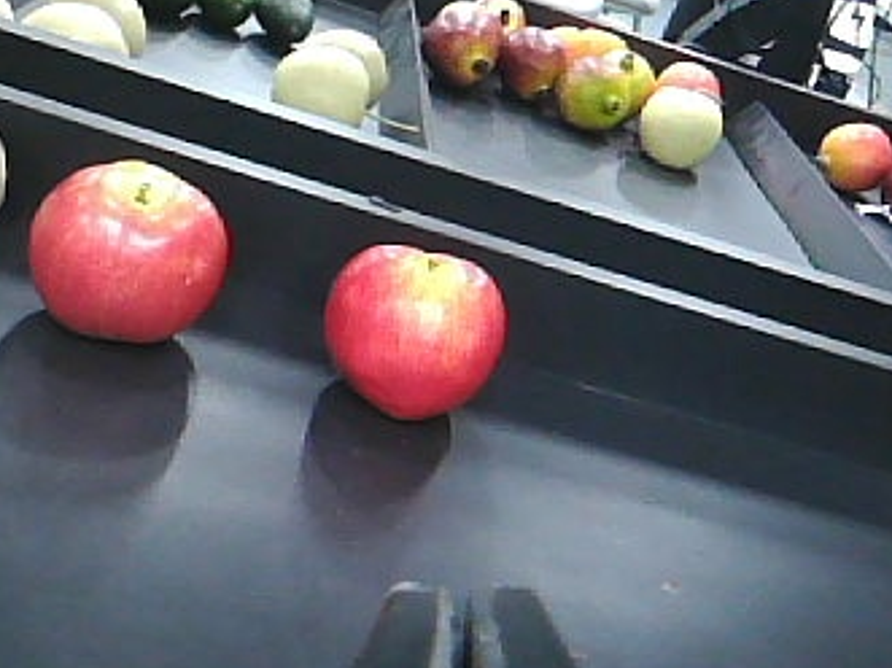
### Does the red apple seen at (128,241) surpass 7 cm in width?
Yep.

